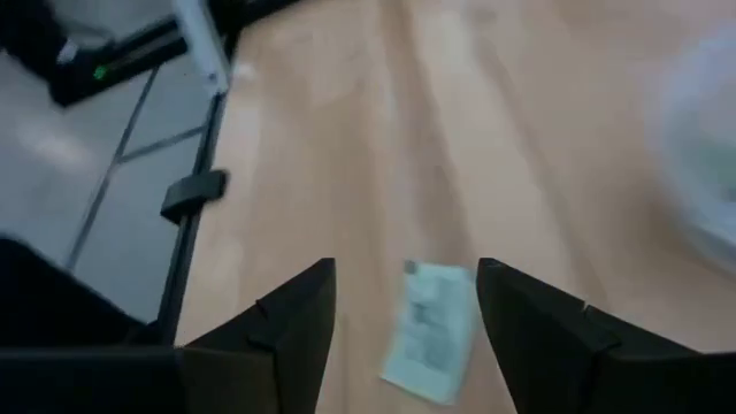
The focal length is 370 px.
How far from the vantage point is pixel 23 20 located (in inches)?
16.21

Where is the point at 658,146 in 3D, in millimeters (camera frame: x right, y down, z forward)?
(139, -30, 178)

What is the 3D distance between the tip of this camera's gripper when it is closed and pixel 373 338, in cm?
8.5

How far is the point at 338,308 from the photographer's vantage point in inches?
7.70

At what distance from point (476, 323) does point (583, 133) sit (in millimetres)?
116

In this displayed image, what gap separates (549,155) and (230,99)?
28.0 cm

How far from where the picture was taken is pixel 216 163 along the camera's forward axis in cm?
30.0

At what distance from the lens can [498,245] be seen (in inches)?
7.16

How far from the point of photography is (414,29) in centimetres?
29.6

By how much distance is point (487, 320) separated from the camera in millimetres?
98

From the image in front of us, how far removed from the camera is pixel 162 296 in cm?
25.0

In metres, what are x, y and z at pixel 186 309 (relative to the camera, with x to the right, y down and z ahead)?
(-0.116, 0.063, 0.233)

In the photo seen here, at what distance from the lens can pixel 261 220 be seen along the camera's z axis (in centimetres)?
24.9

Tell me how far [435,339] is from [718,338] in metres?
0.104

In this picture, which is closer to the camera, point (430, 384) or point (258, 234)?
point (430, 384)

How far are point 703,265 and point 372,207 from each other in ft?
0.503

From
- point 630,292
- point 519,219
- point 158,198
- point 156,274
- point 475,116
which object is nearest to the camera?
point 630,292

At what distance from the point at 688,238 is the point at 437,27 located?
0.719 ft

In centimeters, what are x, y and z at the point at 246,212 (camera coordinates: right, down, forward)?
(-8.6, 0.2, 25.8)

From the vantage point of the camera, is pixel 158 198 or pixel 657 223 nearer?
pixel 657 223

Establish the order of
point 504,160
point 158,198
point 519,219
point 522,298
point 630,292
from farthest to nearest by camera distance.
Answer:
point 158,198 > point 504,160 > point 519,219 > point 630,292 > point 522,298

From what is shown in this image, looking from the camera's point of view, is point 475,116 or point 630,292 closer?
point 630,292

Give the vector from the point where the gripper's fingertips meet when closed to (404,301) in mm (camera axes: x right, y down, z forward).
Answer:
(6, 27, 74)

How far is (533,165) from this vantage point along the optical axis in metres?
0.197

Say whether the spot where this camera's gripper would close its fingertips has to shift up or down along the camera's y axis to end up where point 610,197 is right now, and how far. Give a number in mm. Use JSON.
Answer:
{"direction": "up", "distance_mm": 24}

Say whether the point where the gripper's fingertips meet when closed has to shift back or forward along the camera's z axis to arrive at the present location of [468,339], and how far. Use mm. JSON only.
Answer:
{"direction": "forward", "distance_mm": 55}

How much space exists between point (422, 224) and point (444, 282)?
1.41 inches
